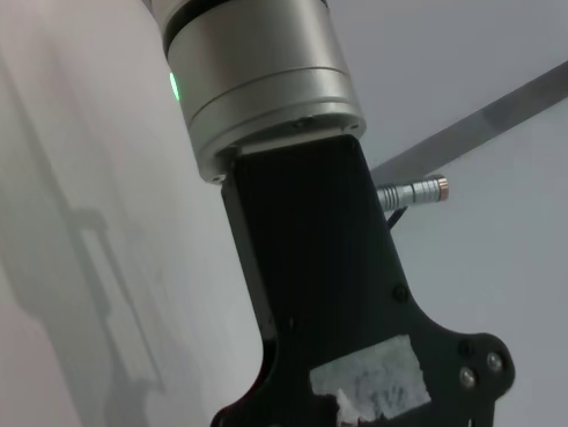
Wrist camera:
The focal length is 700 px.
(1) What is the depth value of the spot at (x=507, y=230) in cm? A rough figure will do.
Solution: 85 centimetres
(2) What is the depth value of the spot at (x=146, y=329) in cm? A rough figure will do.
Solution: 27 centimetres
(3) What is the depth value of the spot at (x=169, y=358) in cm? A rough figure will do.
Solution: 28 centimetres
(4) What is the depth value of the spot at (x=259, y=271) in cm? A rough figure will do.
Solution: 20 centimetres
